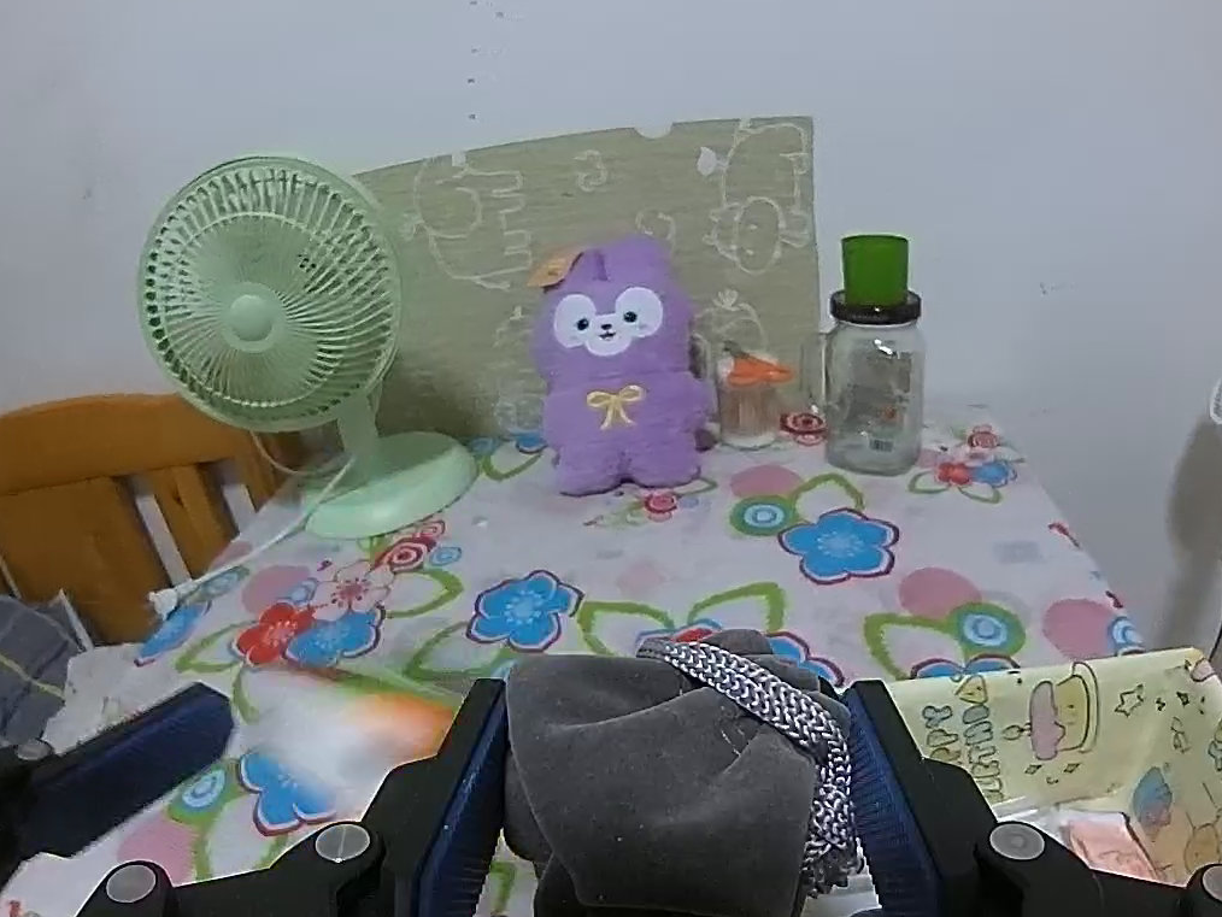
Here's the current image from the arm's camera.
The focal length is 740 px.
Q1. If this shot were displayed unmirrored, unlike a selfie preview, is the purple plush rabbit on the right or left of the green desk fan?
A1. right

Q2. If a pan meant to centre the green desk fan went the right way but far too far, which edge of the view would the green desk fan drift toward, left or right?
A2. right

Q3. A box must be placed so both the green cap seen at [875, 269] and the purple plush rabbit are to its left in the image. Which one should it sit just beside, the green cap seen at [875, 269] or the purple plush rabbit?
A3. the green cap

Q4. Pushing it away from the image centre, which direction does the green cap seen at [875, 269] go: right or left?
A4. right

